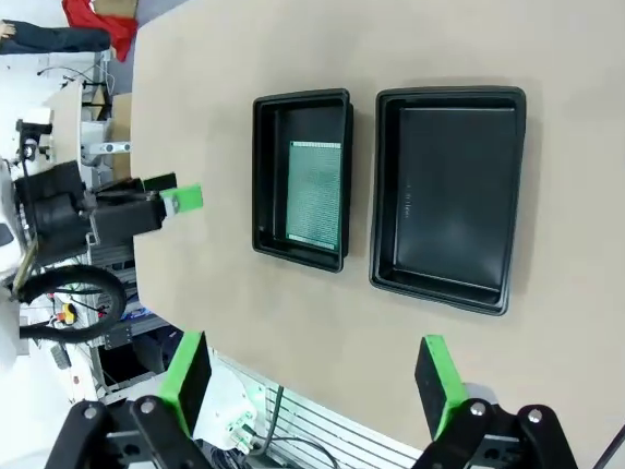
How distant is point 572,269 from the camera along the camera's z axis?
284 millimetres

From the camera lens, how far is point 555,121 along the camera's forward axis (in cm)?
27.7

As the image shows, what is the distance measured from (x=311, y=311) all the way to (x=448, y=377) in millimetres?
378

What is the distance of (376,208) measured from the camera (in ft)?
1.206

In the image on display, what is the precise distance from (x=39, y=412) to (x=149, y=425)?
3.353 m

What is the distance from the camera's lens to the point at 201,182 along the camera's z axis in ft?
1.922

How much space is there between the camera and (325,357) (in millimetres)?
475

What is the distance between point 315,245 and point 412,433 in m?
0.253

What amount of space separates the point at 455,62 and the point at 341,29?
0.459 feet

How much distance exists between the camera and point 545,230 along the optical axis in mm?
296

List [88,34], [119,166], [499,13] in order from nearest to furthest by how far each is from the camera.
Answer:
1. [499,13]
2. [119,166]
3. [88,34]

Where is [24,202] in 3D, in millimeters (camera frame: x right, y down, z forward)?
(-238, -27, 260)

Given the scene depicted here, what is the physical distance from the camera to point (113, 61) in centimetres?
267.5

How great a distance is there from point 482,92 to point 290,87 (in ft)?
0.792

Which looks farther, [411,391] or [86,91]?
[86,91]

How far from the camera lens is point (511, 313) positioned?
32.5 cm

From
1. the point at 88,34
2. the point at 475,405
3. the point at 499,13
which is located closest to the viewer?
the point at 475,405

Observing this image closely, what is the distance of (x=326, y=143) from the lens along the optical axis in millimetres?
428

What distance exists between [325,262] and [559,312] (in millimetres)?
245

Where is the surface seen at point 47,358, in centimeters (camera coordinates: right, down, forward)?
(-190.6, 89.5, 225.2)

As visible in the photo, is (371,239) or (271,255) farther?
(271,255)

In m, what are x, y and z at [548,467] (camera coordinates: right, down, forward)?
(0.056, 0.055, 0.068)
